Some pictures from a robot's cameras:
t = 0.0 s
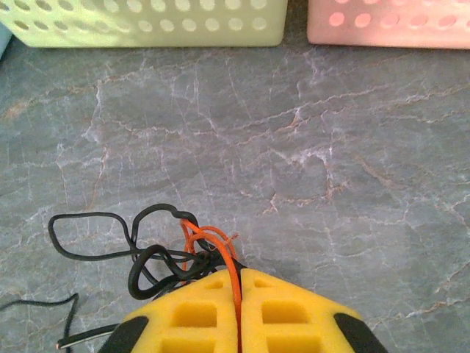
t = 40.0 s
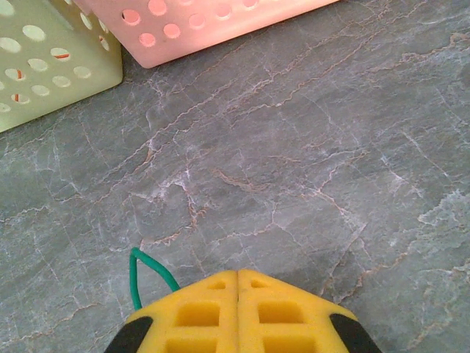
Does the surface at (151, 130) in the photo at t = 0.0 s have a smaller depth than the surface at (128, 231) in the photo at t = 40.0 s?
No
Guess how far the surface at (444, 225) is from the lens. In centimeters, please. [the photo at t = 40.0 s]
11.3 cm
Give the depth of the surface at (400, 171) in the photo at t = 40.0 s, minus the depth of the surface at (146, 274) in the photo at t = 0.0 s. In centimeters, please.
-2.2 cm
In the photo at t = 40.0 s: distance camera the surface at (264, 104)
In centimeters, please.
15.3 cm
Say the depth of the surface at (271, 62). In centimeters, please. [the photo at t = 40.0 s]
16.1 cm
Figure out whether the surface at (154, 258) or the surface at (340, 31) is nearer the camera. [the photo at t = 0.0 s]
The surface at (154, 258)
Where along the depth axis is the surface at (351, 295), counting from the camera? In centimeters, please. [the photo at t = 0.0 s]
13.8 cm
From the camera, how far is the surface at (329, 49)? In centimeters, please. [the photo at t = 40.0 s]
15.3 cm
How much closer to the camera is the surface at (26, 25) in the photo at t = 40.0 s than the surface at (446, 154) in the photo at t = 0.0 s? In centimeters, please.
2.6 cm
